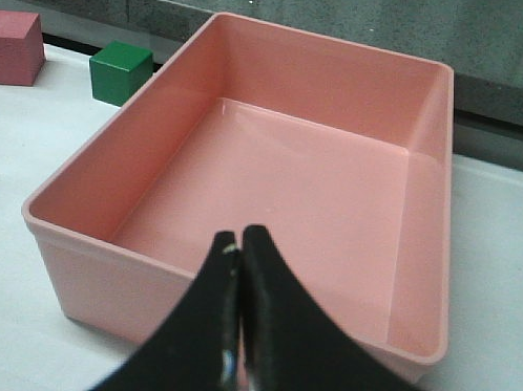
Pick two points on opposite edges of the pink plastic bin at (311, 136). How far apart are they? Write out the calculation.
Real size ≈ 24.7 cm
Opposite edges: (66, 161), (449, 215)
Apparent size = sqrt((449 - 66)^2 + (215 - 161)^2) = 387 px
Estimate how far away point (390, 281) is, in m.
0.40
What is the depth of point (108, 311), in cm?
32.9
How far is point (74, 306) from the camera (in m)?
0.34
